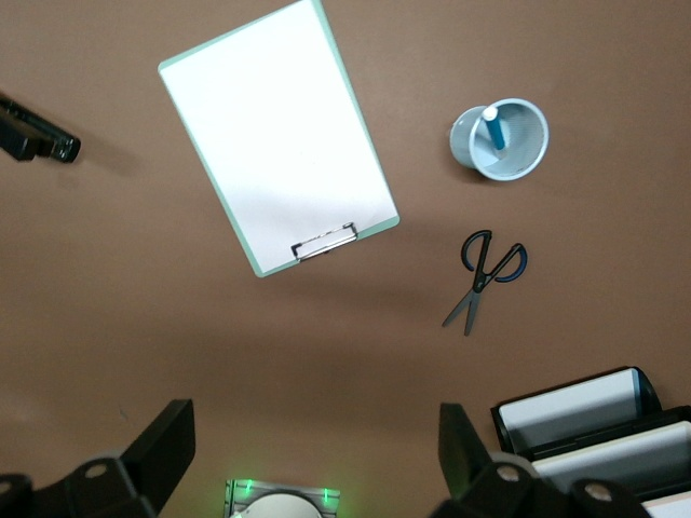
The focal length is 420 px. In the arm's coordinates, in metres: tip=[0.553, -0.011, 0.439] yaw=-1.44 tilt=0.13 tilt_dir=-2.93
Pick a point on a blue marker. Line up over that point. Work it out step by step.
Blue marker: at (490, 116)
Where the gripper would land: (333, 226)
Gap right in the picture ~ 0.170 m
Gap up in the picture ~ 0.137 m
Picture right, in the arm's axes = (cos(yaw), sin(yaw)) = (cos(-1.44), sin(-1.44)) = (0.130, -0.991)
Picture up, in the arm's axes = (-sin(yaw), cos(yaw)) = (0.991, 0.130)
Move = gap right * picture right + gap up * picture up = 0.170 * (0.130, -0.991) + 0.137 * (0.991, 0.130) = (0.158, -0.151) m
New position = tip + move = (0.553, -0.011) + (0.158, -0.151) = (0.711, -0.162) m
Distance to move = sqrt(0.158**2 + (-0.151)**2) = 0.219 m
Lined up already (within 0.02 m)? 0.219 >= 0.02, so no
